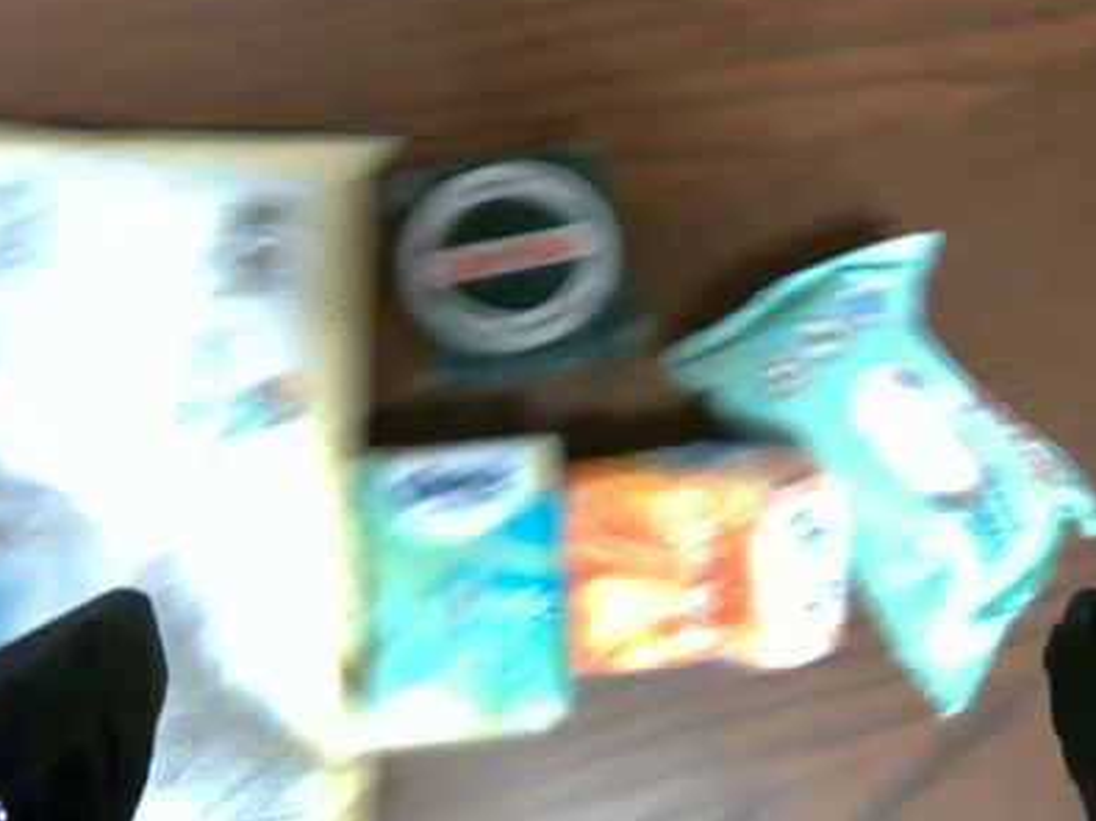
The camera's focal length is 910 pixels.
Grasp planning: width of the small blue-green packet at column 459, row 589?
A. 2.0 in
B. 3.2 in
A

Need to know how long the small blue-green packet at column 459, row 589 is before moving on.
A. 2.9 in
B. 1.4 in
A

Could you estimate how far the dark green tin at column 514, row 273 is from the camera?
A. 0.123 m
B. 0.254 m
B

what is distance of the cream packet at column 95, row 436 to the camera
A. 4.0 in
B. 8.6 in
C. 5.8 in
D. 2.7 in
B

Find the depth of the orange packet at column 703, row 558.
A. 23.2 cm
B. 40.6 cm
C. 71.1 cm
A

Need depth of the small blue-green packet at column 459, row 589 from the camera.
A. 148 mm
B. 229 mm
B

